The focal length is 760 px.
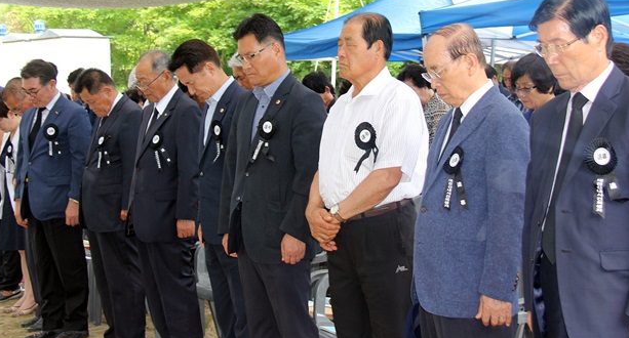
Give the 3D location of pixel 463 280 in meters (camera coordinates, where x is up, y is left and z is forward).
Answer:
(-0.37, -0.49, 2.53)

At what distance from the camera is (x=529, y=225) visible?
99.2 inches

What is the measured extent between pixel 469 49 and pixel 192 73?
1964 millimetres

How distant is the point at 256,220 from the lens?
3.51 m

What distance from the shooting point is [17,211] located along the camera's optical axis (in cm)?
549

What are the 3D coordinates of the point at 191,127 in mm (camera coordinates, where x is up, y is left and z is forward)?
(245, 727, 4482)

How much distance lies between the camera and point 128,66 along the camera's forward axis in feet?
84.9

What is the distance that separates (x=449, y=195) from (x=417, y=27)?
25.0 ft

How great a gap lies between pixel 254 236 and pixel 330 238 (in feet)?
1.57

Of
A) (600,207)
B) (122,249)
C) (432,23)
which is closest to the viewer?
(600,207)

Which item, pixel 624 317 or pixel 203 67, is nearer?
pixel 624 317

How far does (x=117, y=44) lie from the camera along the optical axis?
24.7m

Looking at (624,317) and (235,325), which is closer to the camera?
(624,317)

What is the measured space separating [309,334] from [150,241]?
1376mm

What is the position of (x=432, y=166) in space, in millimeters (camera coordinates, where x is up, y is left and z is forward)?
(9, -416, 2716)

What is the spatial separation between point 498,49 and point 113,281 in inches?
403

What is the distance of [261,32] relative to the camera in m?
3.55

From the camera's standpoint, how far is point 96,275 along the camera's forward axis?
5191mm

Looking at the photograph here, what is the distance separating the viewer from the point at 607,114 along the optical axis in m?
2.28

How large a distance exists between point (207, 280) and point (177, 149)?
92 centimetres

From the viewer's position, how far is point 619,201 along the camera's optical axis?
2.24 meters

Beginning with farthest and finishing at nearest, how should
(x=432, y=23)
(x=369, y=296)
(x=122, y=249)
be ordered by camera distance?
(x=432, y=23) → (x=122, y=249) → (x=369, y=296)

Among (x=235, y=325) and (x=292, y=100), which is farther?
(x=235, y=325)
